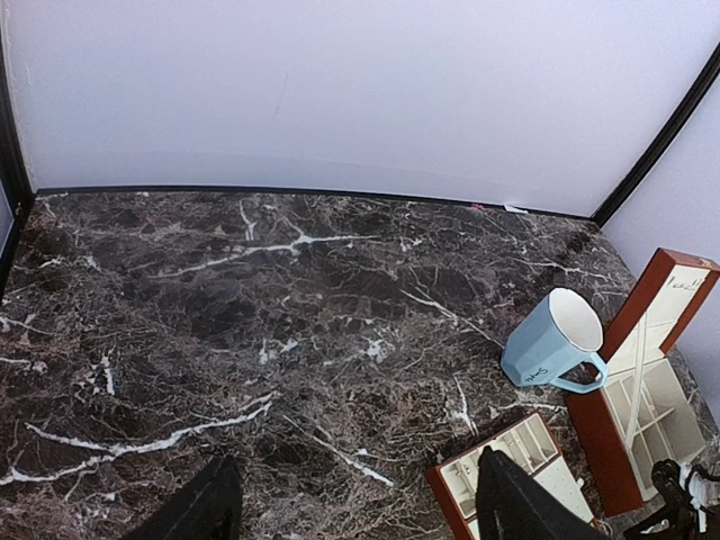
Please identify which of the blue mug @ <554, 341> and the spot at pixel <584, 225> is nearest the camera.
I'd say the blue mug @ <554, 341>.

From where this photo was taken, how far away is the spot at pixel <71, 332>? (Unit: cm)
Estimated at 30 centimeters.

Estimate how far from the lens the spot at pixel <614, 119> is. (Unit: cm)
Maybe 60 centimeters.

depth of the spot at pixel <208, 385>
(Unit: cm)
Estimated at 32 centimeters.

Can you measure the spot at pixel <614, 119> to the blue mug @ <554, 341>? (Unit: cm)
That's roughly 55 centimeters.

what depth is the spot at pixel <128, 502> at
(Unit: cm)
That's 23 centimeters.

